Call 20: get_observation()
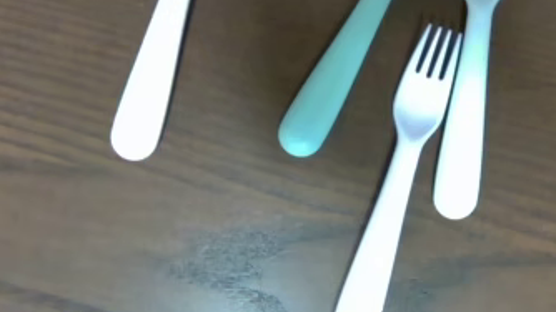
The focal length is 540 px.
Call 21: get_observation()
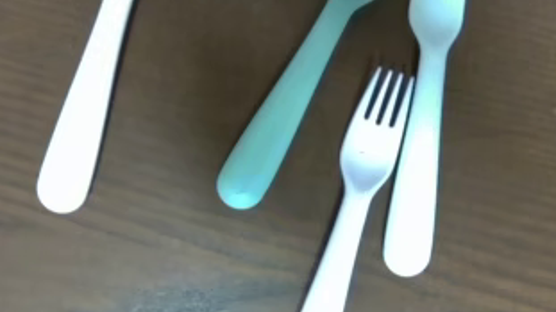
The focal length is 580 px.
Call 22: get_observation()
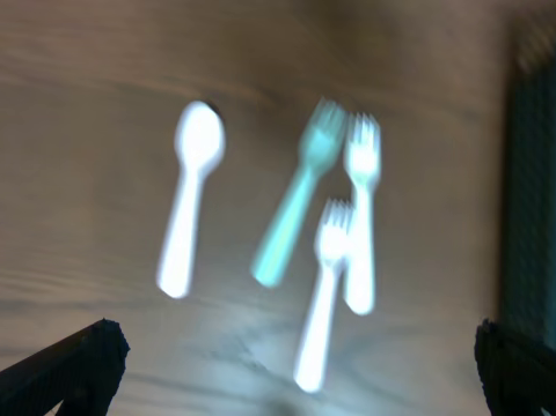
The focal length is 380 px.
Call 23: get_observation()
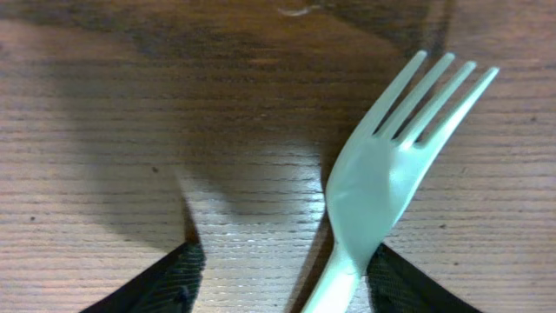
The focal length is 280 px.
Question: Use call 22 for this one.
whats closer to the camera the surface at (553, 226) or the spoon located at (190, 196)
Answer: The surface at (553, 226).

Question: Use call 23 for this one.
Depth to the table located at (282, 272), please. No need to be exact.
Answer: 10 cm.

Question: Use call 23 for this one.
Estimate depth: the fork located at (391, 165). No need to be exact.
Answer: 8 cm.

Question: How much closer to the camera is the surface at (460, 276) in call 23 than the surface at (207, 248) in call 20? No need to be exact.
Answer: 16 cm.

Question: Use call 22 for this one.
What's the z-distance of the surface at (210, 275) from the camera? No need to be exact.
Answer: 33 cm.

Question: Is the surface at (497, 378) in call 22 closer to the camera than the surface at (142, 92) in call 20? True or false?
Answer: True.

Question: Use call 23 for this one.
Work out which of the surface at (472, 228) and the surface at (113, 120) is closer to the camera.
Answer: The surface at (113, 120).

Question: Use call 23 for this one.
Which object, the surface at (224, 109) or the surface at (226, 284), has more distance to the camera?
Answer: The surface at (226, 284).

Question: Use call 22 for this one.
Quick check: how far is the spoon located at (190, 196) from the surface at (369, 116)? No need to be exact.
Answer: 17 cm.

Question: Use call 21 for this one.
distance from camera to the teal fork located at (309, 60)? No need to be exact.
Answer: 27 cm.

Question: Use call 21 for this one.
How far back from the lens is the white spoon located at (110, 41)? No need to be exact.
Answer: 27 cm.

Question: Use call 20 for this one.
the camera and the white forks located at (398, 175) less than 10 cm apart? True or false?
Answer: False.

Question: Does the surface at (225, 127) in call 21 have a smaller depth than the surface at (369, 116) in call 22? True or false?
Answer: True.

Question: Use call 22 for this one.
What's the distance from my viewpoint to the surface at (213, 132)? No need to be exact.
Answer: 32 cm.

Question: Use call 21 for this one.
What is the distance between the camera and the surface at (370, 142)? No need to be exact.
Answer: 27 cm.

